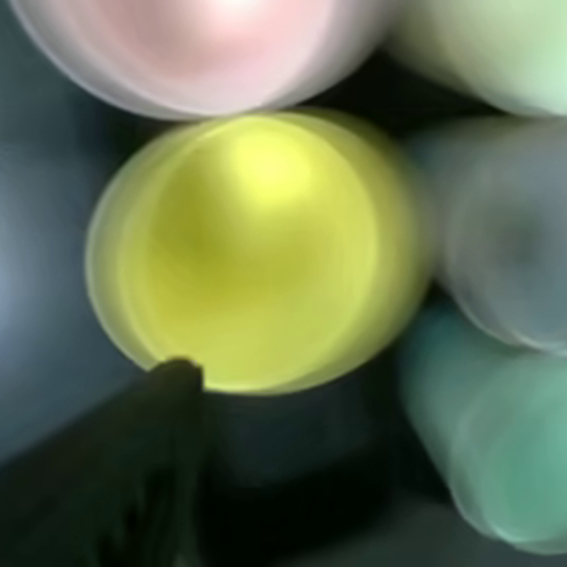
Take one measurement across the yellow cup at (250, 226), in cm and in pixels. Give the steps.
Real span ≈ 7.9 cm
Endpoints: (231, 119), (281, 395)
Span in pixels = √((281 − 231)² + (395 − 119)²) = 280 px
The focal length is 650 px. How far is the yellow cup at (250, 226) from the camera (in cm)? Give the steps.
Distance from the camera = focal length × real span / span in pixels = 650 × 7.9 / 280 = 18.3 cm
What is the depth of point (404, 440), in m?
0.297
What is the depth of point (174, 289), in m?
0.171
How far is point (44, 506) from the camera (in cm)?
7.0
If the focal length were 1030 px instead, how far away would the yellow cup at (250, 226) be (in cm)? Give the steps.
Distance from the camera = focal length × real span / span in pixels = 1030 × 7.9 / 280 = 29.1 cm
